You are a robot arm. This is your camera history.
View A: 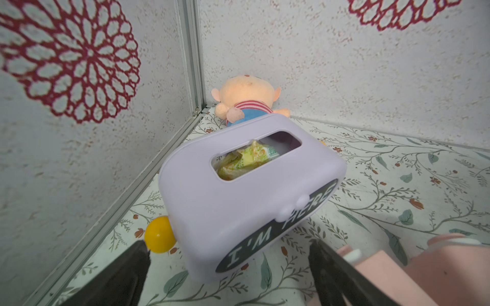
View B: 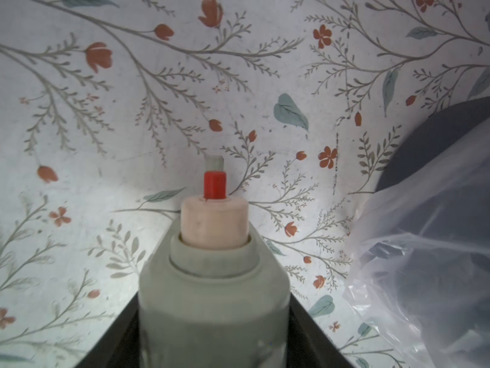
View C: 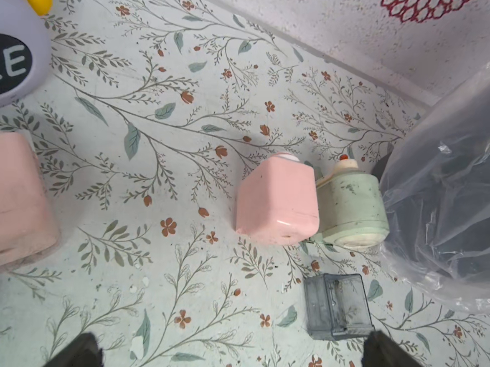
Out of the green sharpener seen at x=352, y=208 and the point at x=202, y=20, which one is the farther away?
The point at x=202, y=20
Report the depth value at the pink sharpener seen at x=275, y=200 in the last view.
232 millimetres
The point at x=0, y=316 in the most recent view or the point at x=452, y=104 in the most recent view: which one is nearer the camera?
The point at x=0, y=316 in the most recent view
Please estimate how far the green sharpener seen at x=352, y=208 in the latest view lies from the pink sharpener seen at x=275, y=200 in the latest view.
84 millimetres
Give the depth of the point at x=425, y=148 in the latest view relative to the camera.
286 millimetres
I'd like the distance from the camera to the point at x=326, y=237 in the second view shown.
179 millimetres
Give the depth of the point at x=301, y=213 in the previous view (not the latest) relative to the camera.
169 millimetres
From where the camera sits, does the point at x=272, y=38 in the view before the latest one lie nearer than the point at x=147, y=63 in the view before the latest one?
No
